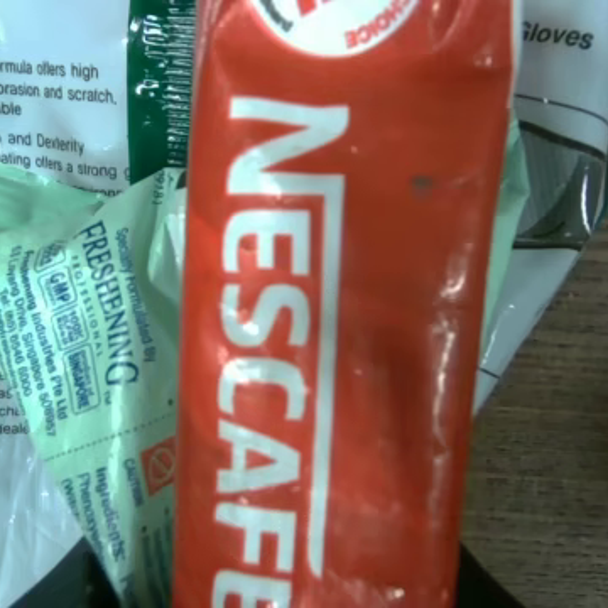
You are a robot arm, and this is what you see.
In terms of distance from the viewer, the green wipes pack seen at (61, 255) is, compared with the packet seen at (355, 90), farther.
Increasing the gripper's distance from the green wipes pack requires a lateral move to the right.
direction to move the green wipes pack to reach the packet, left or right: right
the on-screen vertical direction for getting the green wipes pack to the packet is up
